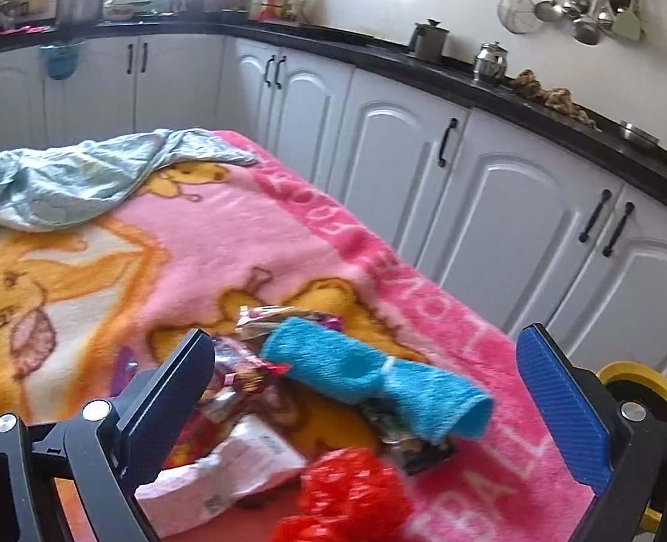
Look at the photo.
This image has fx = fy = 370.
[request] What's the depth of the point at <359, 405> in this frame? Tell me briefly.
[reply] It's 0.265 meters away.
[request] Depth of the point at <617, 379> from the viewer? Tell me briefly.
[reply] I'd say 0.398 meters.
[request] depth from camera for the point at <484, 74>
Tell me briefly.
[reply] That's 0.976 meters.
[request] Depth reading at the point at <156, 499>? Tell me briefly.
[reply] About 0.157 meters from the camera.
